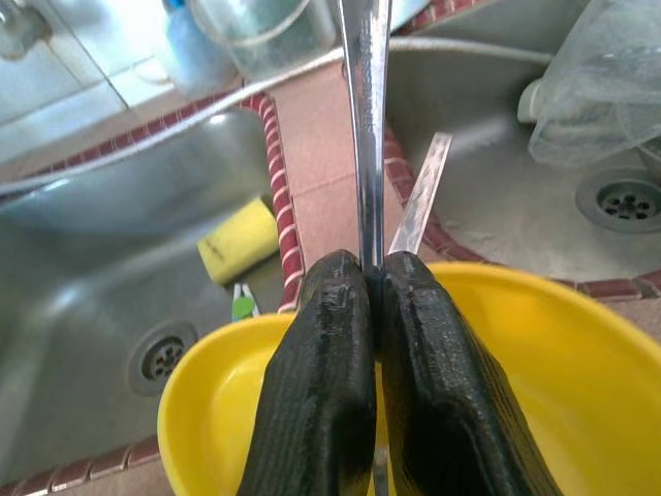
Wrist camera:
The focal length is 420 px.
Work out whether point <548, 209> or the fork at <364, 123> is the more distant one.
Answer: Point <548, 209> is deeper.
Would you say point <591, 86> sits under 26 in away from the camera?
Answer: Yes.
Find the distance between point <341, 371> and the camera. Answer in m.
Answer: Approximately 0.060 m.
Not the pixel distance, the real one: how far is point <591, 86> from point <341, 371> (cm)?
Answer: approx 38.9 cm
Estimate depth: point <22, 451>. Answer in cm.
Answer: Approximately 40.2 cm.
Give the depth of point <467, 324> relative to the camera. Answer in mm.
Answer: It's roughly 68 mm from the lens.
